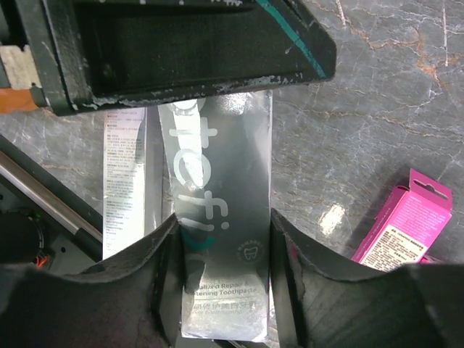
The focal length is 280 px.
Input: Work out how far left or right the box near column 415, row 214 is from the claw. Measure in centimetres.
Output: right by 14.6 centimetres
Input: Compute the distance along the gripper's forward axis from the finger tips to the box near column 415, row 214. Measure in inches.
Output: about 1.4 inches
